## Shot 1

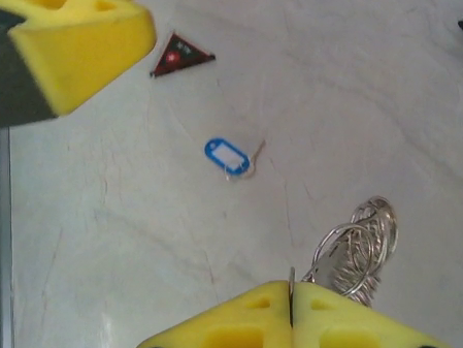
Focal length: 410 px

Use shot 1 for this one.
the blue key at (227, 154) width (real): 23 mm.
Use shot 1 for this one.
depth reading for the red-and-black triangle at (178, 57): 431 mm.
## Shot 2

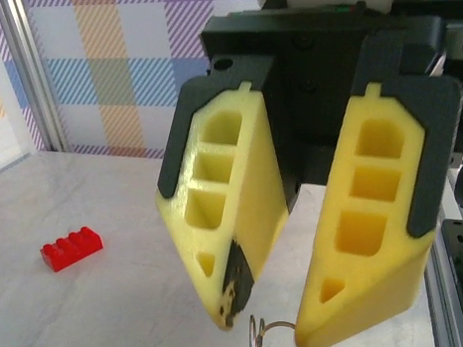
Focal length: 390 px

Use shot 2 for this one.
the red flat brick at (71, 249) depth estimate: 465 mm.
